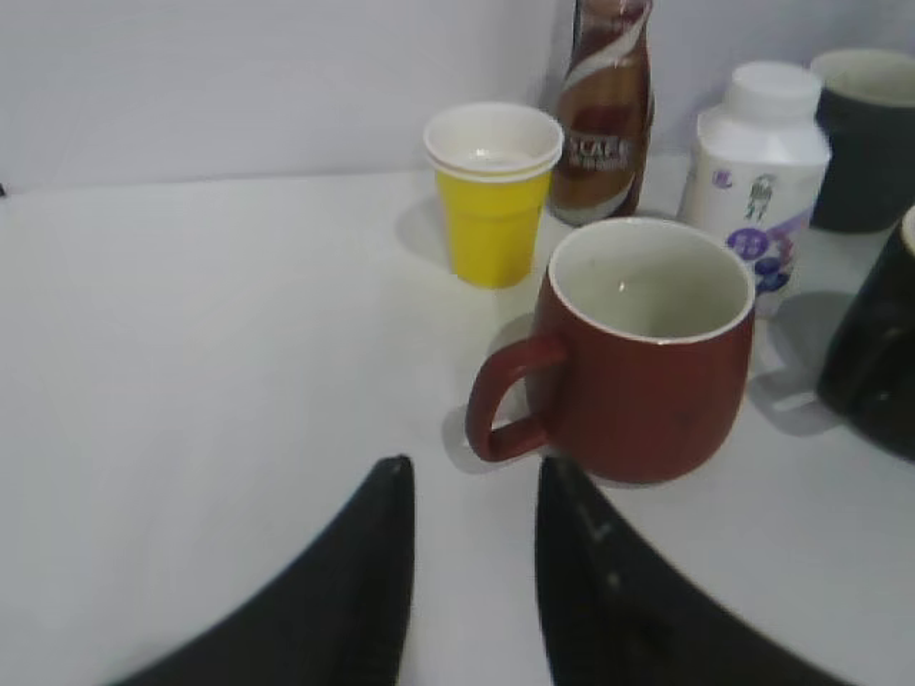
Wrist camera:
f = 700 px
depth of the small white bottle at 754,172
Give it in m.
0.319 m
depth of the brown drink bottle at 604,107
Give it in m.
0.390 m
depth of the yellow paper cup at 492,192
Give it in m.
0.345 m
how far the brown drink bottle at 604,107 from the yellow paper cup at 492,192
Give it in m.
0.095 m
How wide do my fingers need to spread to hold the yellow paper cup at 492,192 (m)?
0.057 m
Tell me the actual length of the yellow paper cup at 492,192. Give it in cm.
9.8 cm
